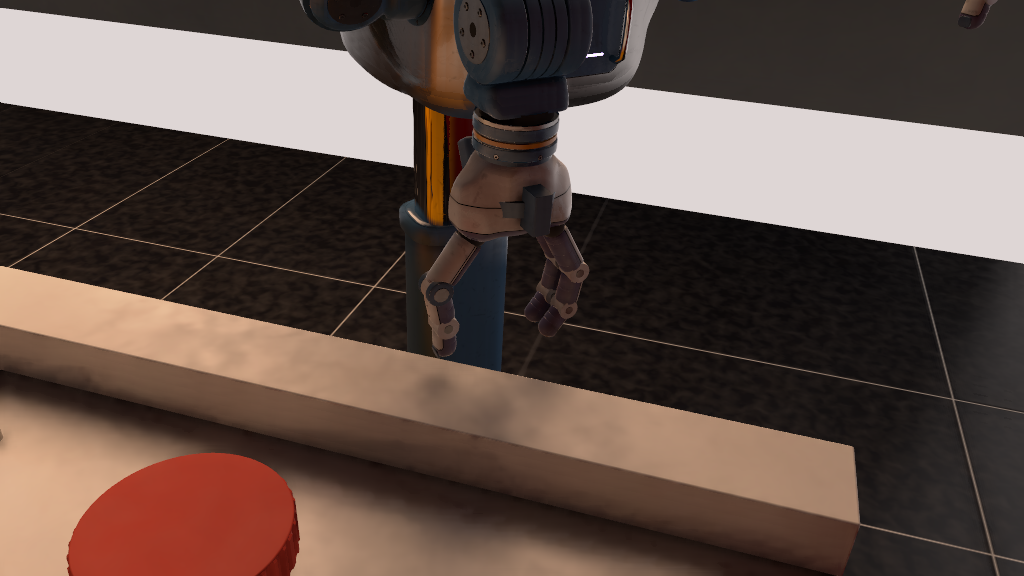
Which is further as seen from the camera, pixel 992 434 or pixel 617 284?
pixel 617 284

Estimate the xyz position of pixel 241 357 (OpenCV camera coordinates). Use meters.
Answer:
(-0.215, 0.055, 0.663)

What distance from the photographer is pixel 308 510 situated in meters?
0.594

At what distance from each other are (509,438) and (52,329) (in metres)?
0.394

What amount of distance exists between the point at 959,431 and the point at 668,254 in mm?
1155

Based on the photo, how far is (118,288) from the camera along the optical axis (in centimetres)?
272.9

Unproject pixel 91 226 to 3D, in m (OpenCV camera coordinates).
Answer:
(-1.557, -0.228, 3.095)

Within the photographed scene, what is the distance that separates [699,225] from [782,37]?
1.755 m

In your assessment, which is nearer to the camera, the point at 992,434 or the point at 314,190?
the point at 992,434

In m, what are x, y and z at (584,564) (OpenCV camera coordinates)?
(0.049, 0.186, 0.562)

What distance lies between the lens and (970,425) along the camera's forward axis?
2293 mm

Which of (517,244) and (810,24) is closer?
(517,244)

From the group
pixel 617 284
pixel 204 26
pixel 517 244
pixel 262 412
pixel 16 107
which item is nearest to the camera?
pixel 262 412

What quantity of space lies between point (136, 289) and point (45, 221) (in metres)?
0.690

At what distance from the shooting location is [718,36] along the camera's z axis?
4.571 m

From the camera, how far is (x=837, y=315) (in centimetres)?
276.2

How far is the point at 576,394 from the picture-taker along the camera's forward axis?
640 millimetres

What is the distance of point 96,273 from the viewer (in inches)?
110.45

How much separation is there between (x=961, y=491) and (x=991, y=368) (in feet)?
2.072

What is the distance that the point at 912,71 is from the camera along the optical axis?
437.6cm

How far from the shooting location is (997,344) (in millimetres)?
2649

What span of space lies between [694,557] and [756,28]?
4395 mm

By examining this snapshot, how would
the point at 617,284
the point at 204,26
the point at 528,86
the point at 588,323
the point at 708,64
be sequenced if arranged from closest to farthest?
the point at 528,86, the point at 588,323, the point at 617,284, the point at 708,64, the point at 204,26
